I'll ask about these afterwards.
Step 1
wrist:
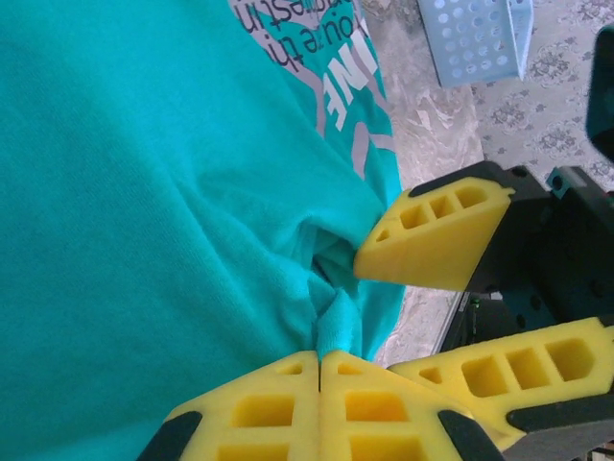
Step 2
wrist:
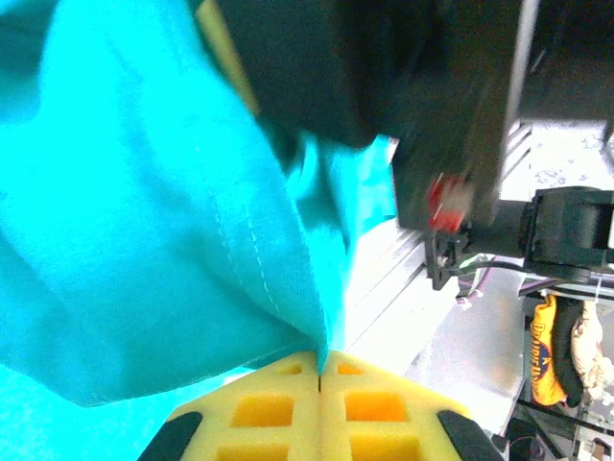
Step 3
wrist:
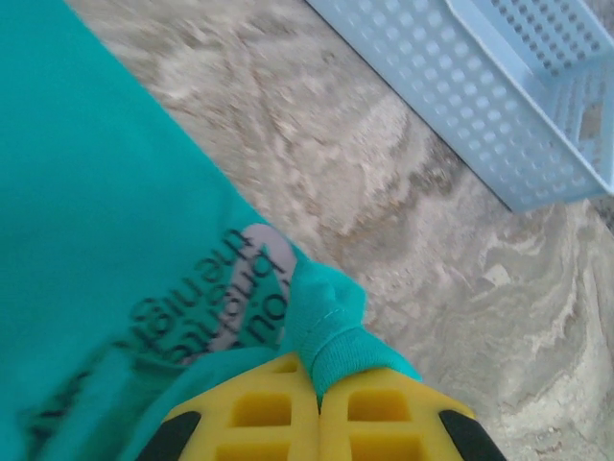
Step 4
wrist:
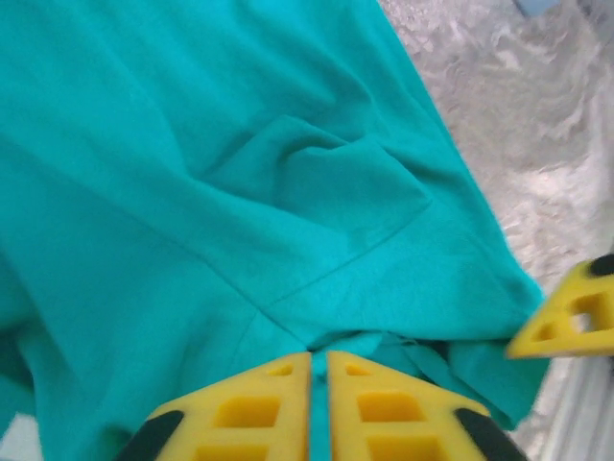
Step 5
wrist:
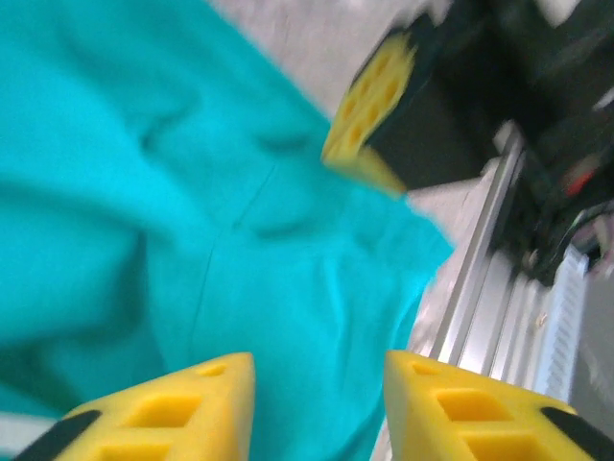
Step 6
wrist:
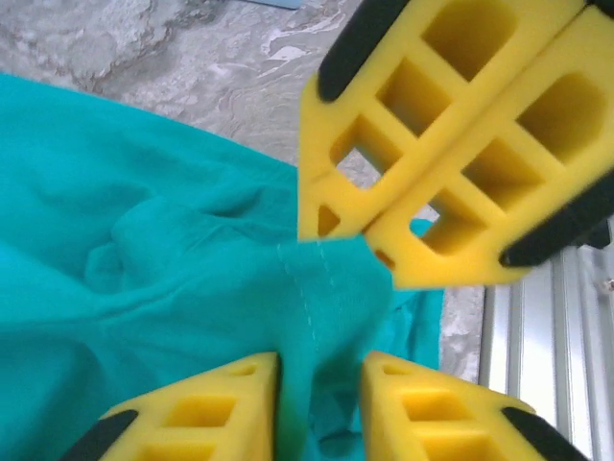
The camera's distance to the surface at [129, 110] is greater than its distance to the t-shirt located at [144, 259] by 10.4 cm.
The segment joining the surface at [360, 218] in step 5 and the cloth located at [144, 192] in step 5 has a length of 13.2 cm.
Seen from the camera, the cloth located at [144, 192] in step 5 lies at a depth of 18.5 cm.
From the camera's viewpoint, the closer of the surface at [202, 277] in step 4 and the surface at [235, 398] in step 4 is the surface at [235, 398] in step 4.
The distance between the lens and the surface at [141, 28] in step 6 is 34.2 cm.
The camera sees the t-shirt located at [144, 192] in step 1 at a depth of 10.8 cm.
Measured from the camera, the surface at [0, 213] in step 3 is 16.3 cm away.
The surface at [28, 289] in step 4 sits 11.1 cm from the camera.
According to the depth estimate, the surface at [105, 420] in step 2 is 15.4 cm from the camera.
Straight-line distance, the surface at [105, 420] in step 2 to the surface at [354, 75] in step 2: 16.5 cm.
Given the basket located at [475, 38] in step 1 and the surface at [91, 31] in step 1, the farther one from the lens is the basket located at [475, 38] in step 1.
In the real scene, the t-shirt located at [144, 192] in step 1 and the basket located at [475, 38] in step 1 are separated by 39.7 cm, point to point.
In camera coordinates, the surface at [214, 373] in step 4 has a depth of 11.9 cm.
